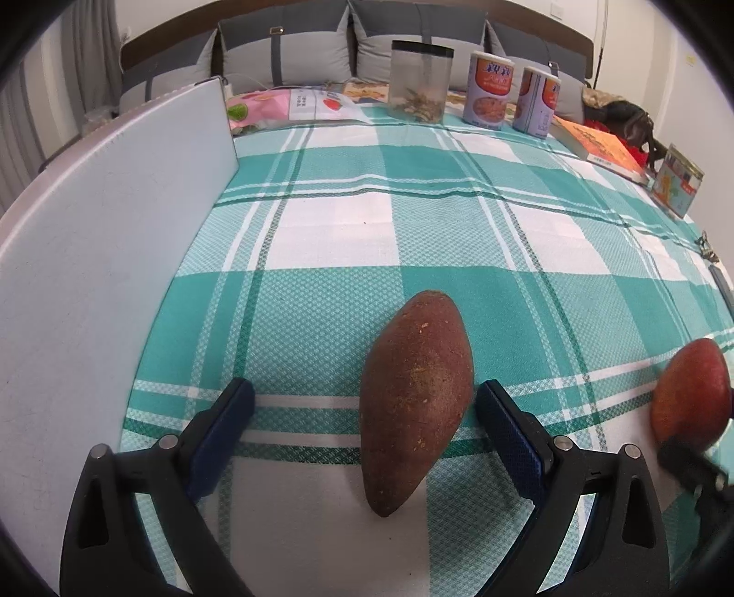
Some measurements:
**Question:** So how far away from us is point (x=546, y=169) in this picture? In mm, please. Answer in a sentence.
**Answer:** The estimated depth of point (x=546, y=169) from the camera is 259mm.

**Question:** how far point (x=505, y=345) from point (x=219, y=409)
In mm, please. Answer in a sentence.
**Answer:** The vector from point (x=505, y=345) to point (x=219, y=409) has a length of 128mm.

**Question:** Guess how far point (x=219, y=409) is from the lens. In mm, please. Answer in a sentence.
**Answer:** The photo places point (x=219, y=409) at a depth of 84mm.

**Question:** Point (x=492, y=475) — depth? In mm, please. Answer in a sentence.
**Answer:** The distance from the camera to point (x=492, y=475) is 90mm.

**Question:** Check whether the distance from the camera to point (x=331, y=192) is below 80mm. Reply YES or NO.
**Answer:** NO.

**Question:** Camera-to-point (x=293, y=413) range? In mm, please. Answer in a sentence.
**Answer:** Point (x=293, y=413) is at a depth of 109mm.

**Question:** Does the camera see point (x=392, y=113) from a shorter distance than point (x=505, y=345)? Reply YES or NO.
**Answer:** NO.

